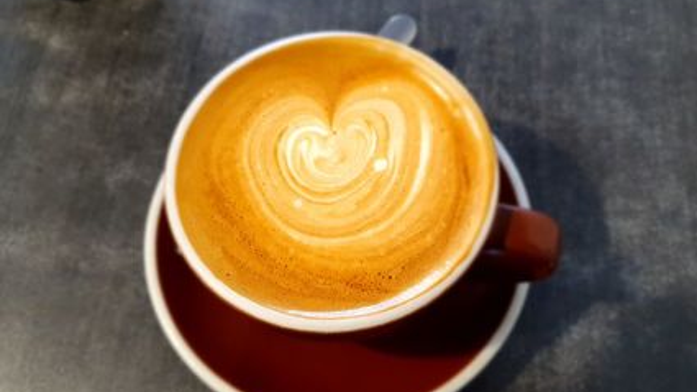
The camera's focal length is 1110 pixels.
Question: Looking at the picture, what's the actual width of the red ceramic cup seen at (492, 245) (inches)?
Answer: 3.4 in, roughly.

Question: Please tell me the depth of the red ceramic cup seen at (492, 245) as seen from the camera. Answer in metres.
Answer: The camera is 0.338 m from the red ceramic cup seen at (492, 245).

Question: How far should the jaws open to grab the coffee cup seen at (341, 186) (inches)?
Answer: I'd estimate 3.6 in.

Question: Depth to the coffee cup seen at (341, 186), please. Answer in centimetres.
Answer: It's roughly 34.3 cm from the lens.

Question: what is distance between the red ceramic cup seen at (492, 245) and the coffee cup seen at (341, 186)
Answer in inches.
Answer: 2.0 in or so.

